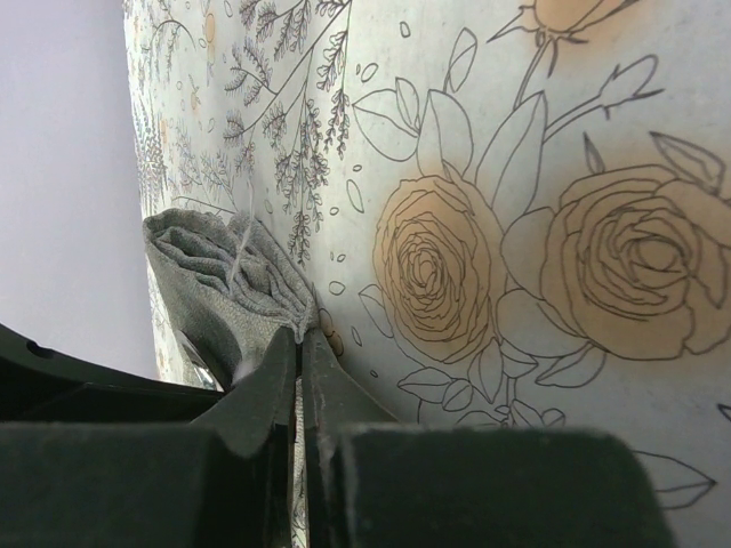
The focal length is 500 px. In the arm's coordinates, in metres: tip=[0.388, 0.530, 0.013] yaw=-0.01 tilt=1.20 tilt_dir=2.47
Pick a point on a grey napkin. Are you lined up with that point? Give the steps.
Grey napkin: pixel (230, 316)
Spot straight below the gripper: (301, 340)
Gap right in the image ≈ -0.022 m
Gap up in the image ≈ 0.003 m
Image right, in the arm's axes = (cos(yaw), sin(yaw)) = (cos(-0.01), sin(-0.01)) = (1.000, -0.010)
Image up, in the arm's axes = (-sin(yaw), cos(yaw)) = (0.010, 1.000)
Move = gap right × image right + gap up × image up = -0.022 × (1.000, -0.010) + 0.003 × (0.010, 1.000) = (-0.022, 0.003) m
Target = tip + move = (0.388, 0.530) + (-0.022, 0.003) = (0.366, 0.533) m
Length of the move = √((-0.022)² + 0.003²) = 0.022 m
Lined up (within 0.02 m)? 0.022 ≥ 0.02, so no
